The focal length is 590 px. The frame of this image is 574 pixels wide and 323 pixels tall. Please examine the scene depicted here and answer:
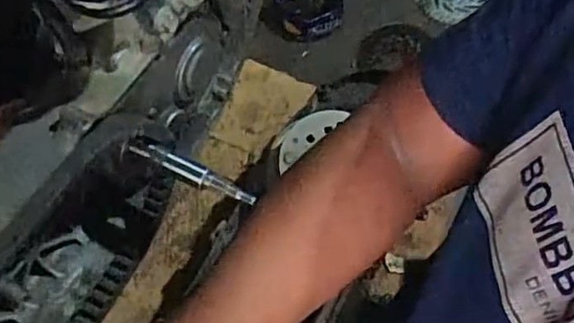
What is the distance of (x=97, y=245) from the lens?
44.9 centimetres

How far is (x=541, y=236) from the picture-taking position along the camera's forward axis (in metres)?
0.264

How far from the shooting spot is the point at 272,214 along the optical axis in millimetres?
368

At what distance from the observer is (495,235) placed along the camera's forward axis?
0.963 feet

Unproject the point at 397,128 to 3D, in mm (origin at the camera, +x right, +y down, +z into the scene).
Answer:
(70, -21, 372)

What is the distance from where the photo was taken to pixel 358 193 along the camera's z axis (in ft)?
1.226

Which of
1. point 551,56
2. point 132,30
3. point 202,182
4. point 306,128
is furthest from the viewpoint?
point 306,128

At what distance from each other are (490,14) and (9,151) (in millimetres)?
280

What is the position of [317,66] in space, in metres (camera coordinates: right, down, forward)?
(0.092, -0.288, 1.795)

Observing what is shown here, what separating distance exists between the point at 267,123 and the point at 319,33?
1.062m

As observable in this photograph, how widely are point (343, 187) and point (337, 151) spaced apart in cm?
2.8

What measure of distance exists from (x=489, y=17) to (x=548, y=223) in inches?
5.08

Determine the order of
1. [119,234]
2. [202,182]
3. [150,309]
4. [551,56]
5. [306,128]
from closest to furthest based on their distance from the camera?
[551,56], [202,182], [119,234], [306,128], [150,309]

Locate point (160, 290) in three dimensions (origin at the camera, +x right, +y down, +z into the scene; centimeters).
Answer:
(-13.6, 13.9, 64.0)

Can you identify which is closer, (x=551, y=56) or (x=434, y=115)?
(x=551, y=56)

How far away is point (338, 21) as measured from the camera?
1.724m

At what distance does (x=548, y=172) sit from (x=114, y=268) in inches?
12.05

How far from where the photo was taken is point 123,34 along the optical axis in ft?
1.184

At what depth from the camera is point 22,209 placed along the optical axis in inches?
12.43

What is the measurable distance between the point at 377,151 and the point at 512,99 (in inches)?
3.80

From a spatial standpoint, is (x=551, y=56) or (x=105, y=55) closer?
(x=551, y=56)

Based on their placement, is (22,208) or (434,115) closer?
(22,208)

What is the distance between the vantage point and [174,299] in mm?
643
